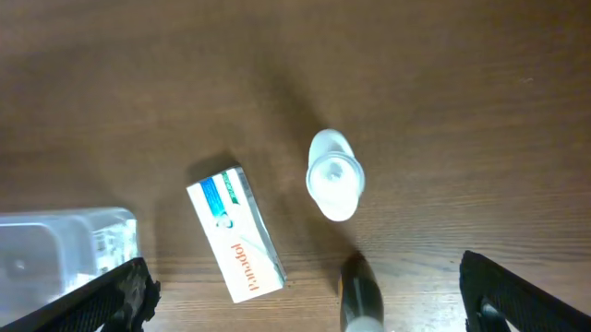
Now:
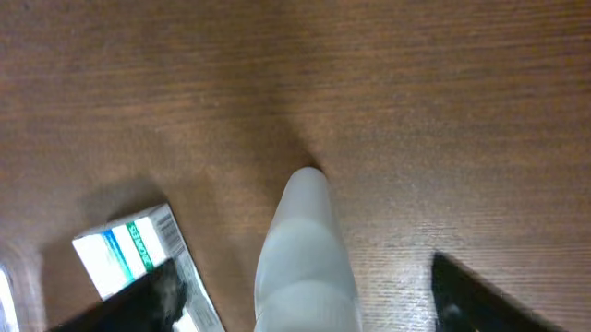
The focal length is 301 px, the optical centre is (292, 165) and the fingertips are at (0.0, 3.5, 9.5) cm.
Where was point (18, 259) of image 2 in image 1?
[142, 212]
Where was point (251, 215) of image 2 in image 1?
[293, 171]
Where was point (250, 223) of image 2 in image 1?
[293, 177]
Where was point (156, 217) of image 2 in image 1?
[238, 170]
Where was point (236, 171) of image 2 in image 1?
[283, 145]
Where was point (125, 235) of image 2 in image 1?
[220, 181]
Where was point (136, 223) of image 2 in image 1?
[227, 172]
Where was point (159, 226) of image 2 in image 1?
[239, 175]
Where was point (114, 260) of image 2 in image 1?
[213, 197]
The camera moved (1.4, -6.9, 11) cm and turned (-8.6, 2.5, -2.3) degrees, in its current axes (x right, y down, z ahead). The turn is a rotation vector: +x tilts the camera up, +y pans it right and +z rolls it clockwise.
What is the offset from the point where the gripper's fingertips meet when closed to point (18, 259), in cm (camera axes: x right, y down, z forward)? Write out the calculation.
In image 1: (142, 212)
Lens distortion: small
With the camera's turn undone = (142, 212) rotated by (8.6, -2.5, 2.3) degrees = (126, 161)
Shift in x = 126 − 18 = 108 px
Pixels from centre = 126 − 292 = -166 px
Depth = (focal length × move right − pixels from centre × move ahead) / shift = (301 × 1.4 − (-166) × 11) / 108 = (421.4 − (-1826)) / 108 = 2247.4 / 108 = 20.8 cm
Right of the camera ≈ -19.2 cm
Down from the camera ≈ 6.6 cm
Offset = (right, down, depth) − fingertips = (-19.2, 6.6, 20.8) − (0.0, 3.5, 9.5) = (-19.2, 3.1, 11.3) cm
Between the fingers? no
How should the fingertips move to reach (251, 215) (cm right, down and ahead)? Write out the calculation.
In image 1: (293, 171)
Lens distortion: small
With the camera's turn undone = (293, 171) rotated by (8.6, -2.5, 2.3) degrees = (280, 125)
Shift in y = 125 − 215 = -90 px
Pixels from centre = 125 − 165 = -40 px
Depth = (focal length × move down − pixels from centre × move ahead) / shift = (301 × (-6.9) − (-40) × 11) / (-90) = (-2076.9 − (-440)) / (-90) = -1636.9 / (-90) = 18.2 cm
Right of the camera = (x − centre x) × depth / focal length = (251 − 292) × 18.2 / 301 = -2.5 cm
Down from the camera = (y − centre y) × depth / focal length = (215 − 165) × 18.2 / 301 = 3.0 cm
Offset = (right, down, depth) − fingertips = (-2.5, 3.0, 18.2) − (0.0, 3.5, 9.5) = (-2.5, -0.5, 8.7) cm
Between the fingers? no
